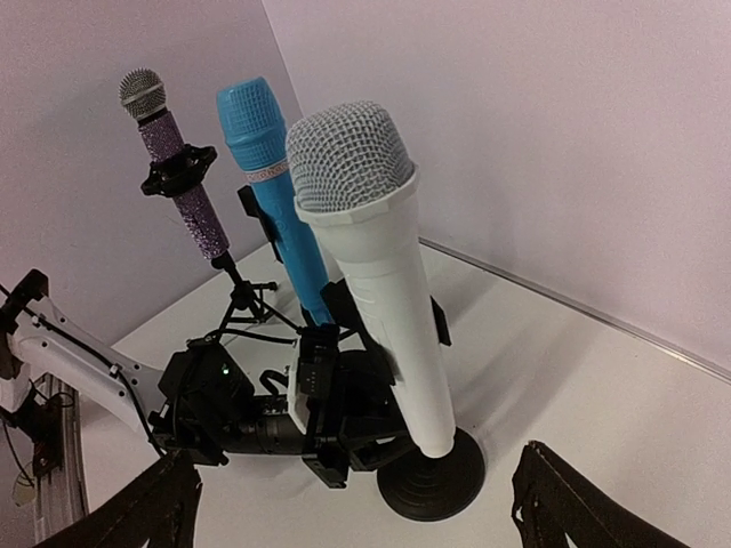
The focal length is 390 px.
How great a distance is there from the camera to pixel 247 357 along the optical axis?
59.0 cm

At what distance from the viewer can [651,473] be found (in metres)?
0.274

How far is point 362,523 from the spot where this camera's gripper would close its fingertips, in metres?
0.313

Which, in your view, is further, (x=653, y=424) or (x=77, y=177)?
(x=77, y=177)

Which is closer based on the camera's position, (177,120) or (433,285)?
(433,285)

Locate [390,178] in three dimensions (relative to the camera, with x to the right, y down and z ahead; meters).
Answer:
(0.013, -0.037, 0.148)

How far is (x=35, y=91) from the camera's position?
0.493 meters

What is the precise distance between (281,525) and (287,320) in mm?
309

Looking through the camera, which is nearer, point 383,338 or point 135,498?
point 135,498

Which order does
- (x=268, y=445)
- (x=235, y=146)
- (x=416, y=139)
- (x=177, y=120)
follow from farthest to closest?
(x=177, y=120)
(x=416, y=139)
(x=268, y=445)
(x=235, y=146)

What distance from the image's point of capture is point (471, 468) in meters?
0.341

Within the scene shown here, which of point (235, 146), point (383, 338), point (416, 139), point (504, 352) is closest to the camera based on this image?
point (383, 338)

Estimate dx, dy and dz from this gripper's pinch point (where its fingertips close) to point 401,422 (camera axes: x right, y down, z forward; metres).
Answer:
(0.035, 0.062, 0.193)

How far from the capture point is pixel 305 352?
24.9cm

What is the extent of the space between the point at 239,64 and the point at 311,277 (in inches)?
24.44

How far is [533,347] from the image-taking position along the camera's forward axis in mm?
449

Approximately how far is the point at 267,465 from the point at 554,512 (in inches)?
16.49

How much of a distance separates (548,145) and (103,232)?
0.779 m

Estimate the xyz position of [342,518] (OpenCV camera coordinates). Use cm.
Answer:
(-1.6, 24.8, 34.7)

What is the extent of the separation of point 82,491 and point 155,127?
533 millimetres

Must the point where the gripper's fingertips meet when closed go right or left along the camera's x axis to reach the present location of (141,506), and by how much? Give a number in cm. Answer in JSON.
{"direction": "left", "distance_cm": 4.5}

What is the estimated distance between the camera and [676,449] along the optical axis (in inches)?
10.95

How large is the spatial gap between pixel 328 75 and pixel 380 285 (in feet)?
2.088

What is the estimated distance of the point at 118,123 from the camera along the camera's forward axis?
0.615 metres

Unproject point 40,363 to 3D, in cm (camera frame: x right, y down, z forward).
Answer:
(-31.2, 8.8, 29.3)

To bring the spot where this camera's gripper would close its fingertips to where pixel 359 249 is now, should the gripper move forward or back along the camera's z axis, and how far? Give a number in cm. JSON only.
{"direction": "forward", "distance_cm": 6.8}

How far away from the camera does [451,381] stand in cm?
45.1
